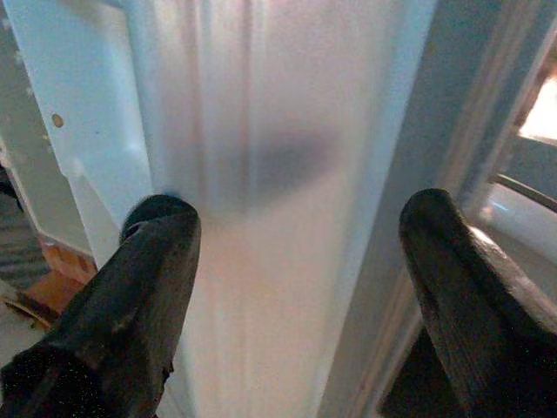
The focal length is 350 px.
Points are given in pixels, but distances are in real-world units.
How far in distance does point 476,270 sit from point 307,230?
0.276 ft

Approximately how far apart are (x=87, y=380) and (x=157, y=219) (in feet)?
0.113

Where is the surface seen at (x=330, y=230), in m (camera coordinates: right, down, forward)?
(0.023, 0.011, 0.153)

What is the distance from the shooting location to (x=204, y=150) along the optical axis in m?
0.107

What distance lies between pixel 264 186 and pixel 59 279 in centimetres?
97.7

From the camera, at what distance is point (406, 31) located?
0.395 ft

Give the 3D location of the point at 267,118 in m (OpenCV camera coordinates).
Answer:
(-0.003, -0.028, 0.112)

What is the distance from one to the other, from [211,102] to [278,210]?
0.161 ft

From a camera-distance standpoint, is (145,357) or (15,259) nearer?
(145,357)

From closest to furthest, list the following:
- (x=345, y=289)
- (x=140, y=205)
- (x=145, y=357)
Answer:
(x=145, y=357), (x=140, y=205), (x=345, y=289)

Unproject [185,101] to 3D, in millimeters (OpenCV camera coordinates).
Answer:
(-26, -29, 99)

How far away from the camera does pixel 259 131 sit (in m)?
0.112

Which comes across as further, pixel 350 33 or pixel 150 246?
pixel 350 33

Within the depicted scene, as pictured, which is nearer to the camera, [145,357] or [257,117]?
[145,357]

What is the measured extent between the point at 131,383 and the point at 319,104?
9.7 centimetres

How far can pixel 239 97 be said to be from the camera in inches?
4.10

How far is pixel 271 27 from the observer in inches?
3.95

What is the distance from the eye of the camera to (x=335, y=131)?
0.420ft

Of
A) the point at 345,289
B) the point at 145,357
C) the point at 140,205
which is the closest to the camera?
the point at 145,357

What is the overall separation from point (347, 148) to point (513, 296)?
0.258 ft

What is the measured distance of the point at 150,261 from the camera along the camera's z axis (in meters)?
0.069

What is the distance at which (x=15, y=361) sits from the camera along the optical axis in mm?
55

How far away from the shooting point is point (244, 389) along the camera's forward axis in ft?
0.752
